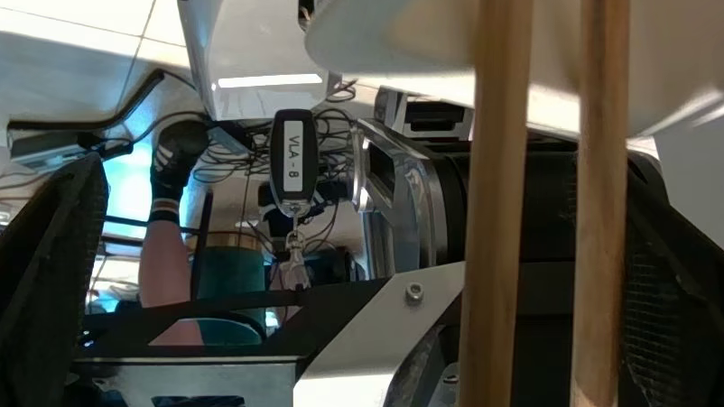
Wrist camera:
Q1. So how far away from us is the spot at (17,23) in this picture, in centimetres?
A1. The spot at (17,23) sits about 96.5 centimetres away.

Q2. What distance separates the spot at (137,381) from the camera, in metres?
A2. 0.307 metres.

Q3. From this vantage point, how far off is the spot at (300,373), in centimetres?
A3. Its depth is about 30.1 centimetres.

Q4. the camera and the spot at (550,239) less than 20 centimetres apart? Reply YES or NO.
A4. NO

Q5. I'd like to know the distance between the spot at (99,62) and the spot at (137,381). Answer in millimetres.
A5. Somewhere around 961 millimetres.

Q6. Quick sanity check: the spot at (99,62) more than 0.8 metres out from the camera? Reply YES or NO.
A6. YES

